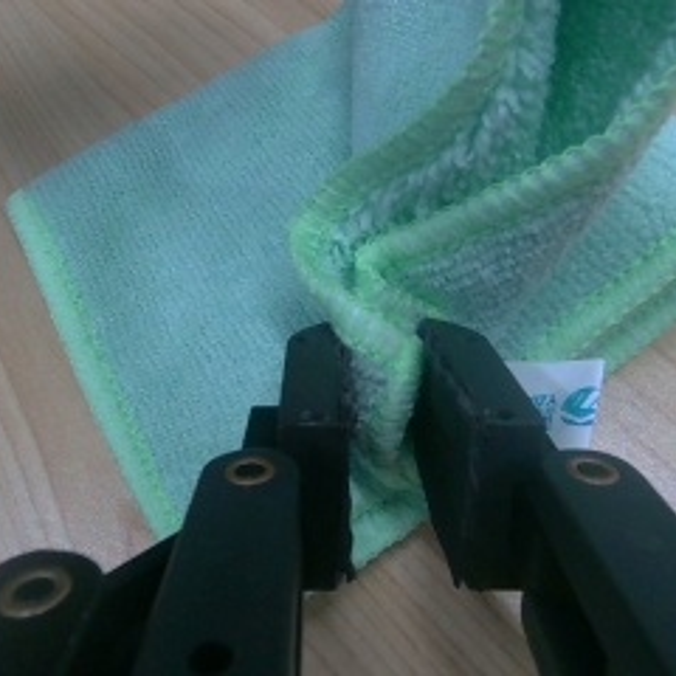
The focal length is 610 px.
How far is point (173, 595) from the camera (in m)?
0.05
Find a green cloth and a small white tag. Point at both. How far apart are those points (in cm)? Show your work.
Green cloth: pixel (435, 164), depth ≈ 9.3 cm
Small white tag: pixel (564, 384), depth ≈ 9.3 cm
Difference in the image plane ≈ 3.9 cm
Depth difference = 9.3 - 9.3 = 0.0 cm
Total distance = √(difference in the image plane² + depth difference²) = √(3.9² + 0.0²) = 3.9 cm
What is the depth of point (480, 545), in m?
0.07
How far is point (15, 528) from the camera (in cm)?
12.9
